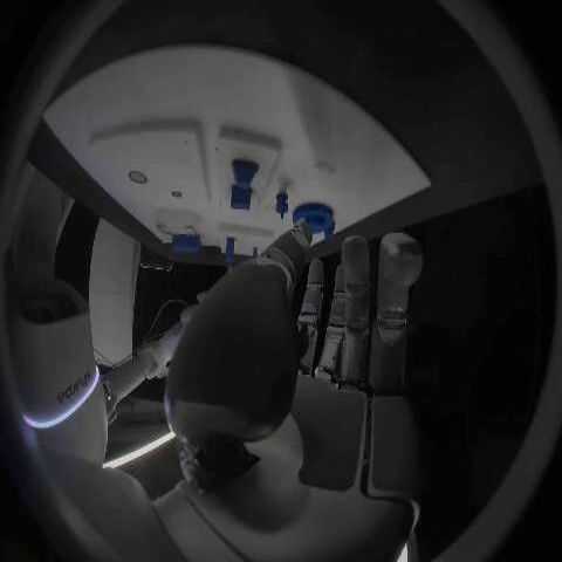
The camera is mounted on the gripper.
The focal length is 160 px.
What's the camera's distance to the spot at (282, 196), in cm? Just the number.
16.9
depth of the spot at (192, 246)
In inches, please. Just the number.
12.3
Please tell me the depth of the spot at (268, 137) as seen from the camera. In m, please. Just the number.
0.112
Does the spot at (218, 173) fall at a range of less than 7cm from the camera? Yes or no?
No
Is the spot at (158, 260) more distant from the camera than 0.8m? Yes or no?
Yes
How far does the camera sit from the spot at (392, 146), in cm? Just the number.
10.1
